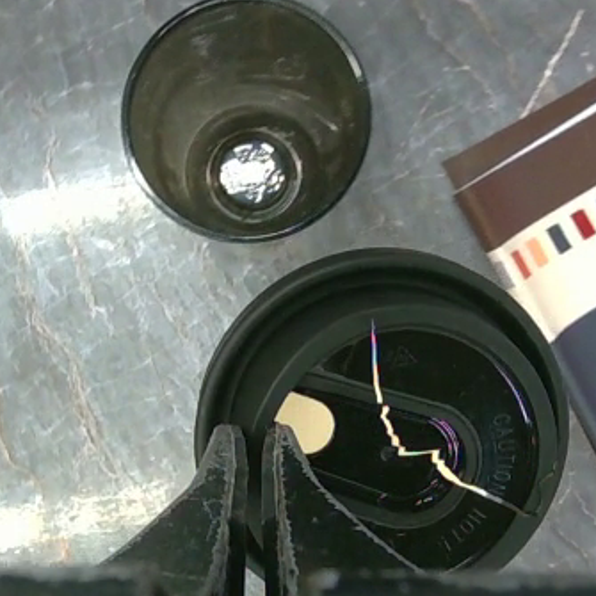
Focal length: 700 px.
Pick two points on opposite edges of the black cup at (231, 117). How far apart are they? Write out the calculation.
Actual span ≈ 8.8 cm
Opposite edges: (121, 117), (370, 117)
Apparent span = 370 − 121 = 249 px
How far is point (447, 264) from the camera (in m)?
0.161
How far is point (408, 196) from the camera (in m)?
0.339
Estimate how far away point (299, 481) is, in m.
0.111
